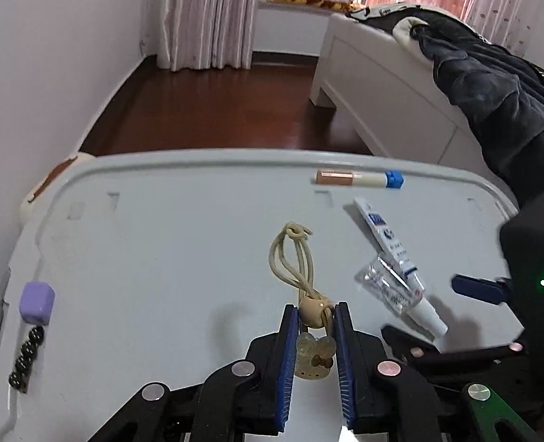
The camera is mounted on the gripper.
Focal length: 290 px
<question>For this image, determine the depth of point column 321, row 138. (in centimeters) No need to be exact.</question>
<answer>Roughly 118 centimeters from the viewpoint.</answer>
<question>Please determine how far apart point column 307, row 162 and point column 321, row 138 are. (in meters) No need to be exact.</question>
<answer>Straight line: 0.90 meters.</answer>
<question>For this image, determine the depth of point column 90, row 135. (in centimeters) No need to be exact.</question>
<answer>Close to 89 centimeters.</answer>
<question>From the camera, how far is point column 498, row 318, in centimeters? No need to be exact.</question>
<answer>Roughly 22 centimeters.</answer>
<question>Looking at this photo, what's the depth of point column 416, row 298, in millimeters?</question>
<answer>223 millimeters from the camera.</answer>
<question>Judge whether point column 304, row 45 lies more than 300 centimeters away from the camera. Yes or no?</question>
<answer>no</answer>
